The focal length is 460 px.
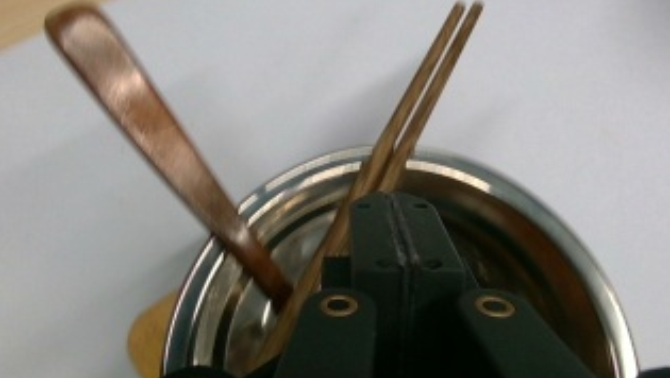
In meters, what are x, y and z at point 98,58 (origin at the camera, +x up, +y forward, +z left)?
(0.035, 0.127, 0.064)

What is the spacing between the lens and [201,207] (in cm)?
13.4

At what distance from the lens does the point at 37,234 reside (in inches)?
7.56

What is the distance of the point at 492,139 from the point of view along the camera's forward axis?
0.727 ft

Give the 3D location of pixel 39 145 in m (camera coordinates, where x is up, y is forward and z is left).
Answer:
(0.019, 0.209, 0.132)

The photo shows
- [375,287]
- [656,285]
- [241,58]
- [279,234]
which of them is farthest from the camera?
[241,58]

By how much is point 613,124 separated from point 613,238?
0.06m

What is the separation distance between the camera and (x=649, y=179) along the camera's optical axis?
21.6cm

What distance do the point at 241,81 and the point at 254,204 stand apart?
0.10 metres

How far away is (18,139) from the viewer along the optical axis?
0.21m

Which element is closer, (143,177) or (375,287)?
(375,287)

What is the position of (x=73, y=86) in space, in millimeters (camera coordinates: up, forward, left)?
(49, 223, 125)

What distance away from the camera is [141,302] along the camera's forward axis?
182 millimetres

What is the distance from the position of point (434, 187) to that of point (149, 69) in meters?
0.15

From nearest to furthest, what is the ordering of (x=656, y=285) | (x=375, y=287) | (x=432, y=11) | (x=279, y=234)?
(x=375, y=287)
(x=279, y=234)
(x=656, y=285)
(x=432, y=11)

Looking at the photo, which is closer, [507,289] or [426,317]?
[426,317]

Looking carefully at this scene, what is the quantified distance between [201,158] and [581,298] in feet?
0.41

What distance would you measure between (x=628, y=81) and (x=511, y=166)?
0.296ft

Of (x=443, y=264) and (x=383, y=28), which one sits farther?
(x=383, y=28)

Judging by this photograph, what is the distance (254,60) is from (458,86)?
10.4cm

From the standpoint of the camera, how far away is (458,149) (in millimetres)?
218

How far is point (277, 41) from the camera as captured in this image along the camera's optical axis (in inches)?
9.49

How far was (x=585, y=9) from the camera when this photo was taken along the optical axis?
263 mm
